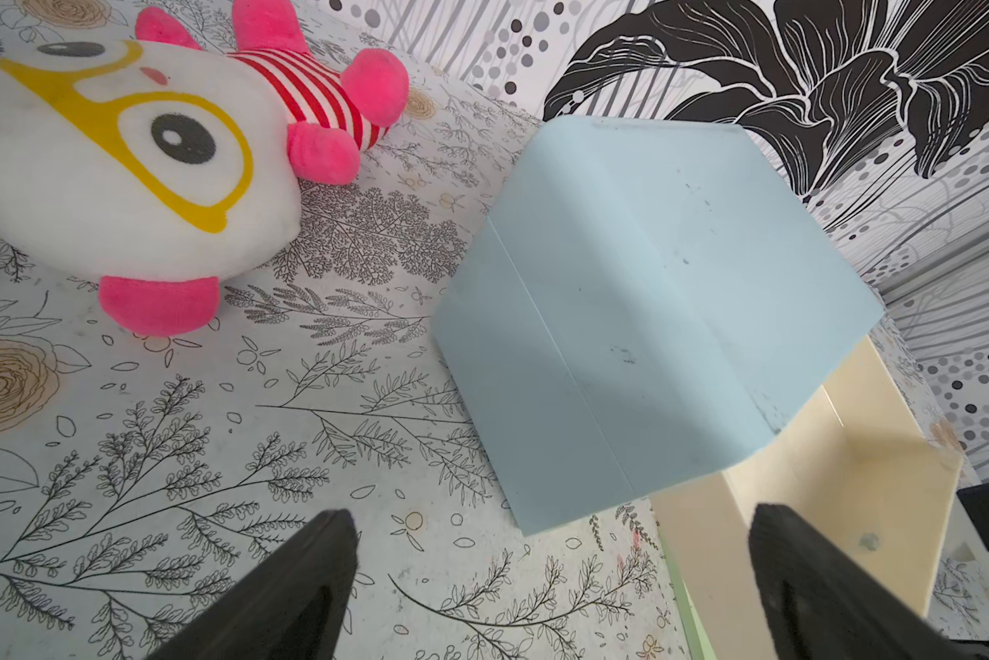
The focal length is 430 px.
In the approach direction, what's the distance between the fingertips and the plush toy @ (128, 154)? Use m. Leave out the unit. 0.110
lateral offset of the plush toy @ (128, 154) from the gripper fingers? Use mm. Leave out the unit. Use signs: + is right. -165
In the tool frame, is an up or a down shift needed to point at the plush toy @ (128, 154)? up
